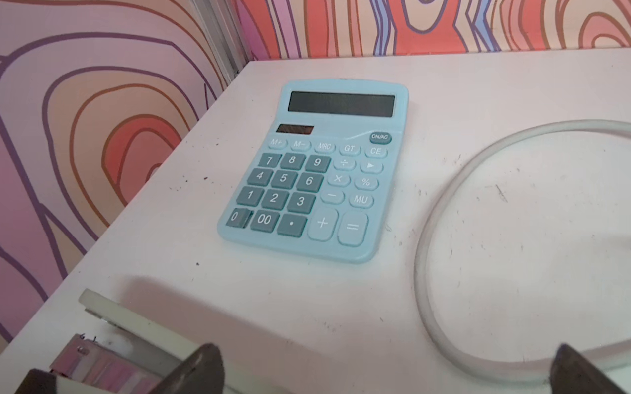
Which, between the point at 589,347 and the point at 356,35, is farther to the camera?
the point at 356,35

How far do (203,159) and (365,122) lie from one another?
0.532 feet

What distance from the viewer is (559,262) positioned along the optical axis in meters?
0.18

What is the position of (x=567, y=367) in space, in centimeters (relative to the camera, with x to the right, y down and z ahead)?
(6.5, 4.2, 7.8)

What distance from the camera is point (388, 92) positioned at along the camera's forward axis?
0.866ft

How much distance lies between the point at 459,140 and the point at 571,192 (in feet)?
0.31

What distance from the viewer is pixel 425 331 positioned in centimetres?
17.9

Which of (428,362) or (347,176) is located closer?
(428,362)

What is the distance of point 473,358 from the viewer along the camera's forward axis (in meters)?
0.16

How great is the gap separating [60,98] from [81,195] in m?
0.08

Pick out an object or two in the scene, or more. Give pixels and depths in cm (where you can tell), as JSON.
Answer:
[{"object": "stapler", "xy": [150, 378]}, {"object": "blue calculator", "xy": [315, 171], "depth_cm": 25.3}]

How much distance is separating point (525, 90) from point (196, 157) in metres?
0.32

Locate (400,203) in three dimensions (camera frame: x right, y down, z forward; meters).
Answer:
(0.064, 0.004, 0.241)

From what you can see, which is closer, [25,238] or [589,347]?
[589,347]

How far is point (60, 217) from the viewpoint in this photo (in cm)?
33.0

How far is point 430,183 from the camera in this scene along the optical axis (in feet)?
0.80

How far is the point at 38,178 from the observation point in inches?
12.31

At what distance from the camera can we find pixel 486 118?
0.904 ft
